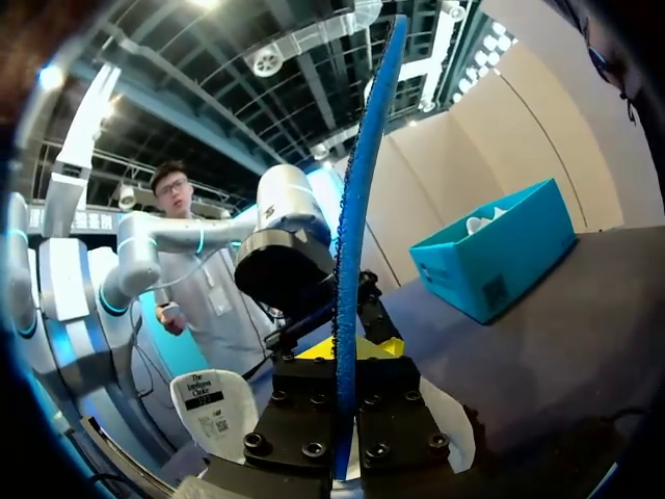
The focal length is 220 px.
I'm wondering how far the surface at (197, 173) is from the surface at (315, 204). [millimetres] Roughly is fine.
6550
Can you tell how far the surface at (234, 233) is from the camera, in millimetres? Roughly is fine.
645
Depth of the surface at (228, 332) from the viewer, in millimetres? Roughly is fine.
709
In this picture, how far from the camera is the surface at (209, 418), in millimetres? Roughly is fine.
107
